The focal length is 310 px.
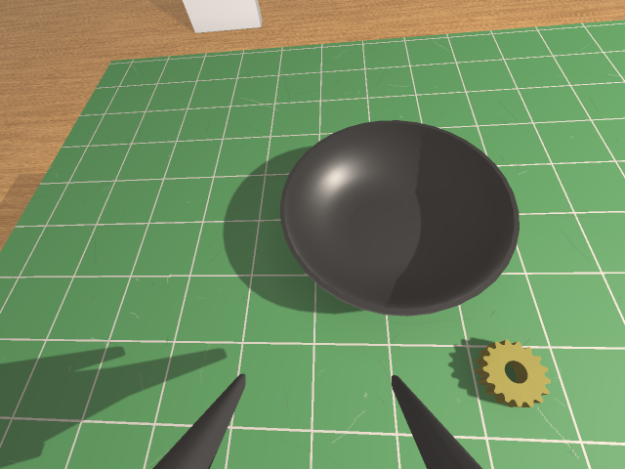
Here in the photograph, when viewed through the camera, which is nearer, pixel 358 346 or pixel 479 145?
pixel 358 346

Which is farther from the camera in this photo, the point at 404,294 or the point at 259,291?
the point at 259,291

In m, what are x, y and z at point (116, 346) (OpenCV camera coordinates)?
(-0.141, 0.081, 0.222)

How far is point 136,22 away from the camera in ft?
6.507

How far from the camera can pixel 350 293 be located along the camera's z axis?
0.665 ft

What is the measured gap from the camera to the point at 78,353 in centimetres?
22.3

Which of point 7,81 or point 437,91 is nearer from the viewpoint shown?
point 437,91

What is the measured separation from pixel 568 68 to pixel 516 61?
5.0 cm

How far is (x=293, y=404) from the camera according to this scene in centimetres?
19.4

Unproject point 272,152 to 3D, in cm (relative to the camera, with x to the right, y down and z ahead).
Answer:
(-3.9, -8.0, 30.2)

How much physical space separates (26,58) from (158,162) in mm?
2472

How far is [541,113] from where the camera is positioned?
11.56 inches

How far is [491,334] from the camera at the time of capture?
0.665 ft

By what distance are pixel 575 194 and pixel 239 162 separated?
0.290 metres

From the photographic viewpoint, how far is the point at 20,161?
1.431 metres

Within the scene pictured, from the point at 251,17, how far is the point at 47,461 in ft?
6.886

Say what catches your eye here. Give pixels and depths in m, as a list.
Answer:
- gear (523,371): 0.182 m
- bowl (399,218): 0.247 m

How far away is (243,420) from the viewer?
0.630 feet
